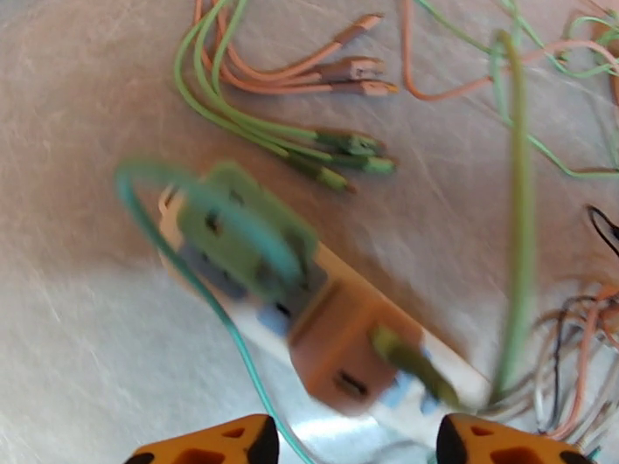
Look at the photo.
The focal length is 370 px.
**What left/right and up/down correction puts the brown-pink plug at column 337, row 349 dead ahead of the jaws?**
Left: 0.7cm; up: 0.4cm

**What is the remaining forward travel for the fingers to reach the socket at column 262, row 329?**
5.6cm

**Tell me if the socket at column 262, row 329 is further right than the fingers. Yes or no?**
No

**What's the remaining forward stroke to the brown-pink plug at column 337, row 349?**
2.4cm

